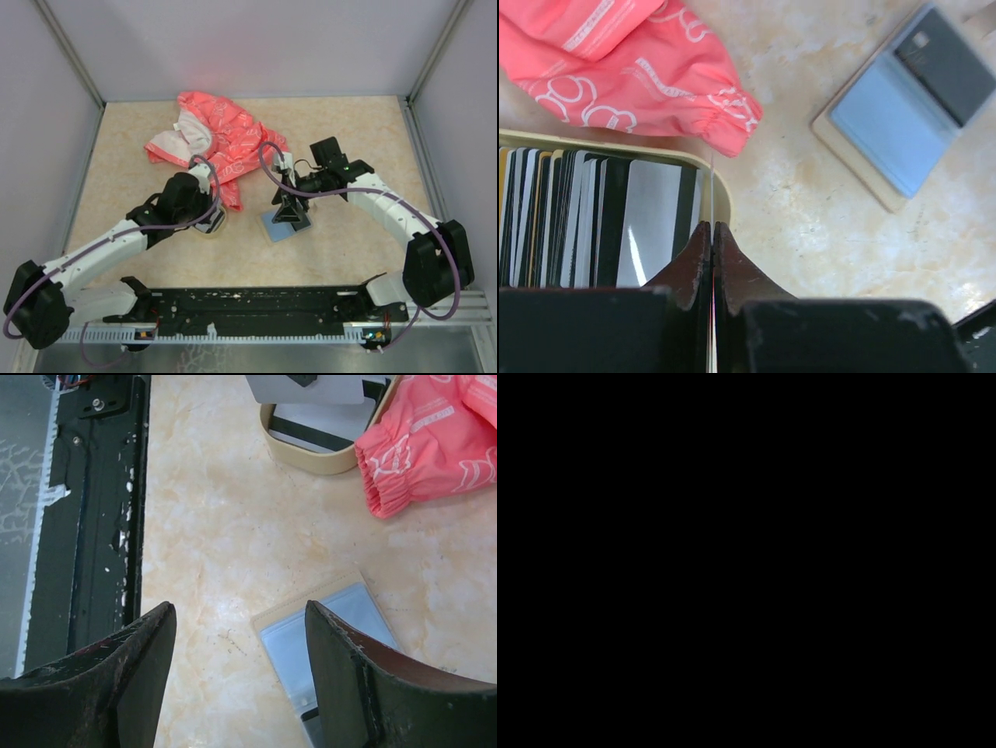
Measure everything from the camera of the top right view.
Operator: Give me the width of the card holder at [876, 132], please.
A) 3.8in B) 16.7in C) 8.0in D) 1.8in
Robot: A
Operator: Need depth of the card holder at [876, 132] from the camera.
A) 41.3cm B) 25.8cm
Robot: B
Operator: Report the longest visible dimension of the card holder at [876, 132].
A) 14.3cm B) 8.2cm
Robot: A
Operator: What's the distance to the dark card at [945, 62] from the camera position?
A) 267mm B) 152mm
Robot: A
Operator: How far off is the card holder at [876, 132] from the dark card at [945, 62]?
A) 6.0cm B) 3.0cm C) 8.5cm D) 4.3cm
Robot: C
